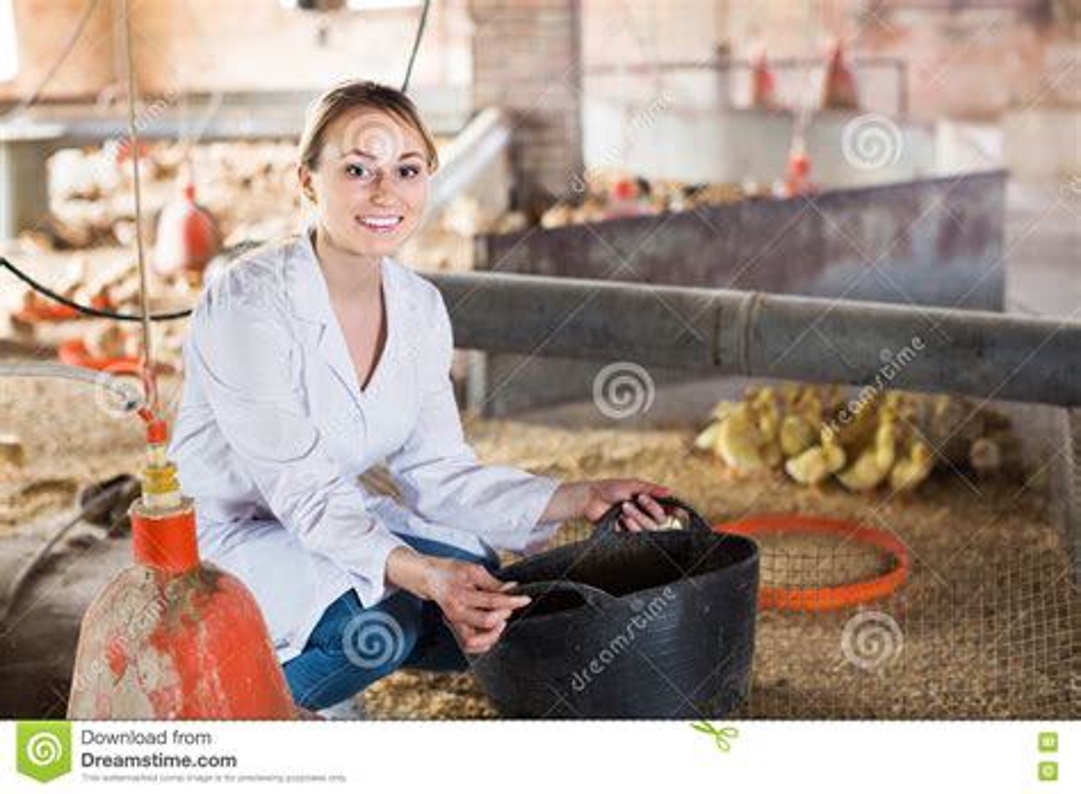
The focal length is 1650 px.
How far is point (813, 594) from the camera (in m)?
2.375
